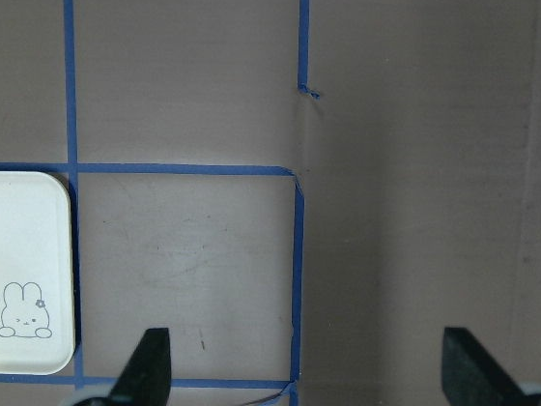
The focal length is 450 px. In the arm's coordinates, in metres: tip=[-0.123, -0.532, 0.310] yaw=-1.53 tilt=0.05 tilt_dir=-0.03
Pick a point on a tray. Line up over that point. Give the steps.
Tray: at (18, 304)
Where the gripper would land: (288, 212)
Offset right in the picture ~ -0.296 m
Offset up in the picture ~ -0.095 m
Picture right, in the arm's axes = (cos(yaw), sin(yaw)) = (cos(-1.53), sin(-1.53)) = (0.041, -0.999)
Picture up, in the arm's axes = (-sin(yaw), cos(yaw)) = (0.999, 0.041)
Move = offset right * picture right + offset up * picture up = -0.296 * (0.041, -0.999) + (-0.095) * (0.999, 0.041) = (-0.107, 0.292) m
Target = tip + move = (-0.123, -0.532) + (-0.107, 0.292) = (-0.230, -0.240) m
Distance to move = sqrt((-0.107)**2 + 0.292**2) = 0.311 m
Lined up already (within 0.02 m)? 0.311 >= 0.02, so no
